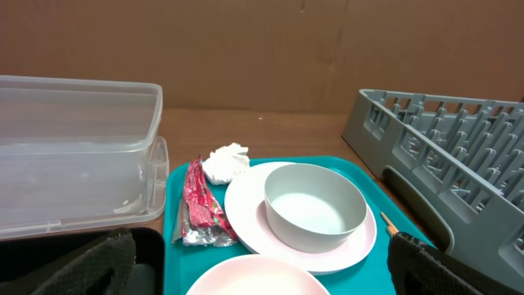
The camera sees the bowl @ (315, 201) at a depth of 361 millimetres.
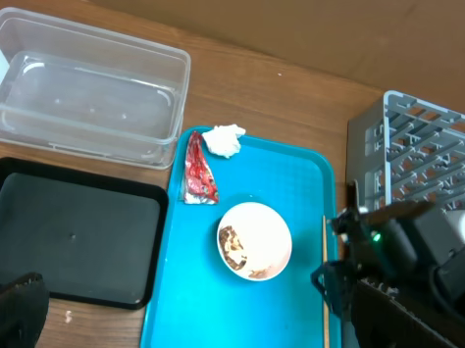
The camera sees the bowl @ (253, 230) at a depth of 524 millimetres.
